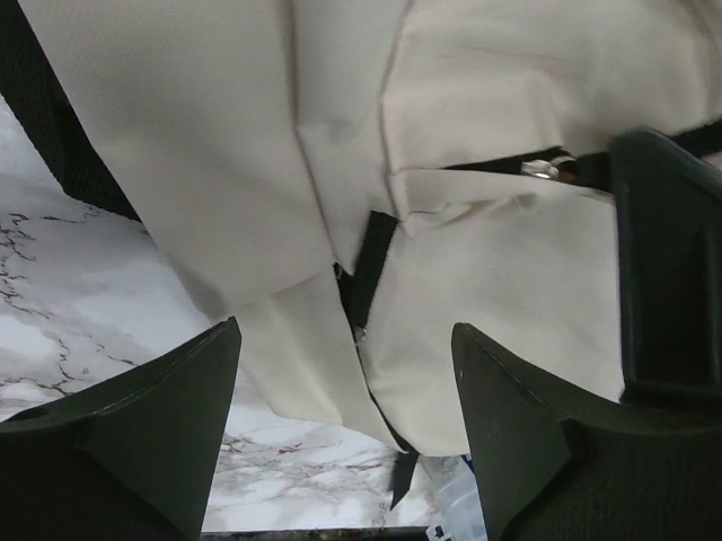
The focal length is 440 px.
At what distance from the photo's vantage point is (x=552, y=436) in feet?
0.230

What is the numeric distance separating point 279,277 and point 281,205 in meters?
0.028

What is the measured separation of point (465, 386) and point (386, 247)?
0.066m

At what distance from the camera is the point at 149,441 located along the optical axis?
86mm

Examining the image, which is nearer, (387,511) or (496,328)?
(496,328)

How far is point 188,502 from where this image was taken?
0.346 ft

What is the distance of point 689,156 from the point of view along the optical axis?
128 millimetres

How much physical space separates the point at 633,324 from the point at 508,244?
6.9cm

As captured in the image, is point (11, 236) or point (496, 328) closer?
point (11, 236)

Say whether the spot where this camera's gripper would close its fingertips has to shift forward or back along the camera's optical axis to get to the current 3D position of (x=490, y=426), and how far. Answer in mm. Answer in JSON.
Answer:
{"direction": "back", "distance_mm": 45}

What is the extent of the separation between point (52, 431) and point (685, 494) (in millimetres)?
78

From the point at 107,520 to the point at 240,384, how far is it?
14.0 cm

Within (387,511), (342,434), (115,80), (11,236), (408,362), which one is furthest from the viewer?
(387,511)

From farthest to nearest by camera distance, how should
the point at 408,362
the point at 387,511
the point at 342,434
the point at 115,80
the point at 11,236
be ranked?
the point at 387,511
the point at 342,434
the point at 408,362
the point at 11,236
the point at 115,80

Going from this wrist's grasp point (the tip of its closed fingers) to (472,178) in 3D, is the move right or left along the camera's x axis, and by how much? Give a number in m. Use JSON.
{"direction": "right", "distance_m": 0.048}

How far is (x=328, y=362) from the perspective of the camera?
0.656 feet

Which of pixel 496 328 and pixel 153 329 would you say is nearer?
pixel 153 329

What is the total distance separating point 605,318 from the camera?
22.2 centimetres

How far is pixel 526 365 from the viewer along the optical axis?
103mm

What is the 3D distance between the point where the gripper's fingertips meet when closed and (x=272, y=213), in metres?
0.048

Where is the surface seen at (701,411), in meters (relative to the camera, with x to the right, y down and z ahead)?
(0.098, 0.040, 0.127)

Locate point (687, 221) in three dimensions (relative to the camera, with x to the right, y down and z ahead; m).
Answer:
(0.094, -0.016, 0.127)

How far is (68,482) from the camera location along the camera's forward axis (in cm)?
6.3

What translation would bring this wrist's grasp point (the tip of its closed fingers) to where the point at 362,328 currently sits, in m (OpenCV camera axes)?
(0.006, 0.004, 0.045)

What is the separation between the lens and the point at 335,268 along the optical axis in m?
0.177

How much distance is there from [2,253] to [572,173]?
0.664 ft

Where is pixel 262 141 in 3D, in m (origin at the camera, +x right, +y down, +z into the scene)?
(-0.032, -0.042, 0.137)
